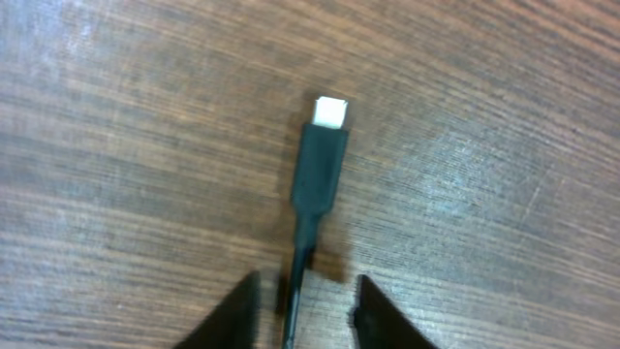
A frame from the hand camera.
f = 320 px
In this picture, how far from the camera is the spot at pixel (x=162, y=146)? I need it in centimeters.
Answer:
8.1 cm
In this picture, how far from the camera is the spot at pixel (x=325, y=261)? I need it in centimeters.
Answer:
9.8 cm
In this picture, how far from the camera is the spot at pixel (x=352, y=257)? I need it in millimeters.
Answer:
99 mm
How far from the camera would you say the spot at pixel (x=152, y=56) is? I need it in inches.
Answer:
3.0 in
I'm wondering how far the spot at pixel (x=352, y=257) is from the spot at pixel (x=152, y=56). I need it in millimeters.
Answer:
79 mm
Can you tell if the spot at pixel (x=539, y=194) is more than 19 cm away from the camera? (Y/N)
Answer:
N
